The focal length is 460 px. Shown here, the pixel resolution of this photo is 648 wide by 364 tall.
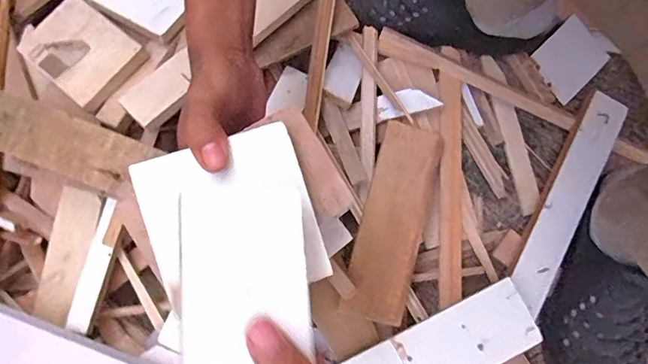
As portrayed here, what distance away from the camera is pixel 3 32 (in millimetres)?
546

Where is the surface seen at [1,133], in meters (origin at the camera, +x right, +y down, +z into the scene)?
(-0.332, -0.050, 0.472)

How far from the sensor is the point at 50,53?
1.588 ft

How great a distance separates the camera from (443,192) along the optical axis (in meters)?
0.56

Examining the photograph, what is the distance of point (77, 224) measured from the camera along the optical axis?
523 millimetres

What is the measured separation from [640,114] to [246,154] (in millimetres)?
578

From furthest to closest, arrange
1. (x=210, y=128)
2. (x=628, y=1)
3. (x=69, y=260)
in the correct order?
(x=69, y=260) > (x=628, y=1) > (x=210, y=128)

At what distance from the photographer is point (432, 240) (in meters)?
0.57

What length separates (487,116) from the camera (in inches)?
23.94

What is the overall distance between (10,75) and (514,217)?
64.4 centimetres

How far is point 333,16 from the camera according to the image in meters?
0.54

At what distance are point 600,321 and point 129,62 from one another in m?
0.59

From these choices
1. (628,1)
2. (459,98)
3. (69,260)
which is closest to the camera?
(628,1)

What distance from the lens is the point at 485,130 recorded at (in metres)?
0.61

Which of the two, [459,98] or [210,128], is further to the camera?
[459,98]

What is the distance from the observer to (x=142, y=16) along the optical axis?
20.36 inches

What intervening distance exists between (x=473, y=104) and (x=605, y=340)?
12.34 inches

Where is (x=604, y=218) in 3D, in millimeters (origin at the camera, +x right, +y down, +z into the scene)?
(296, 39, 484)

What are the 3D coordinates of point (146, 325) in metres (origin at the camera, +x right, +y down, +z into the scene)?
(-0.213, 0.172, 0.550)

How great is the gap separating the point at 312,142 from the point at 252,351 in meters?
0.15

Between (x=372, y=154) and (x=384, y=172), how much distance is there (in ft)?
0.09

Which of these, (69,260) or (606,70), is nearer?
(69,260)

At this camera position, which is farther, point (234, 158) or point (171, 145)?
point (171, 145)
